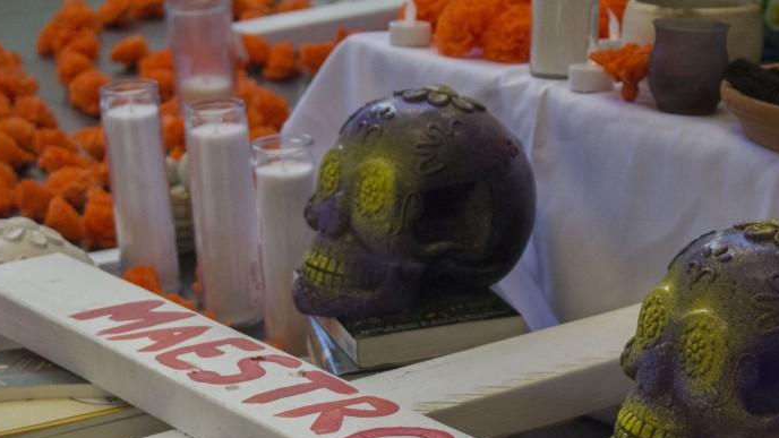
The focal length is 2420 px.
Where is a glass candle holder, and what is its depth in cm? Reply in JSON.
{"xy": [224, 211], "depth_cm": 200.5}
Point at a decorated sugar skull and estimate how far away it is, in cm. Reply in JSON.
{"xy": [753, 360], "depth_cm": 142.5}
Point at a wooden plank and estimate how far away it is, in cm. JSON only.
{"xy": [320, 432], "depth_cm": 143.3}
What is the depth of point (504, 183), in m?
1.716
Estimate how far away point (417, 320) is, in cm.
173.0
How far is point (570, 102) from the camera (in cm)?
183.9
